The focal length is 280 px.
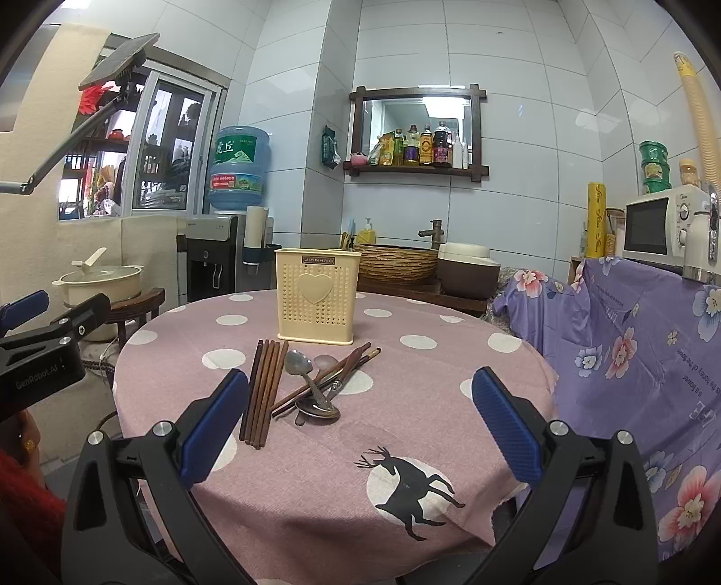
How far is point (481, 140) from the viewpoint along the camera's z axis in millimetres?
1175

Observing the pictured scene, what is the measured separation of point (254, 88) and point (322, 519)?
176.7 centimetres

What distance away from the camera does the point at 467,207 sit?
1.30 m

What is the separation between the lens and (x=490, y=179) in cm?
122.8

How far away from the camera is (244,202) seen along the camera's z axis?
1.11 metres

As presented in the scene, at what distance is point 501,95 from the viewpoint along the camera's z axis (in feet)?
3.58

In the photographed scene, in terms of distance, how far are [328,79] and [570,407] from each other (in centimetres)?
176.4

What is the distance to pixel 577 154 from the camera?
1.00 metres

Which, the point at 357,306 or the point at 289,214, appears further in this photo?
the point at 289,214

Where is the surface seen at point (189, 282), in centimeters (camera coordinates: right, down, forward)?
(-80.5, -4.0, 113.7)

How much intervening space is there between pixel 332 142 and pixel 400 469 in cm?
135.8

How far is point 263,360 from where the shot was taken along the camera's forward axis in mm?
378

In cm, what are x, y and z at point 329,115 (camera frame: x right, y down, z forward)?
(-15.3, -91.6, 122.9)

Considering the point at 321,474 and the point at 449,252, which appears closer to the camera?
the point at 321,474

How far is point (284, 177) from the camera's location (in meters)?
1.19

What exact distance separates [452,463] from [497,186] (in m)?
1.38

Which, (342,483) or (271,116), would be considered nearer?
(342,483)
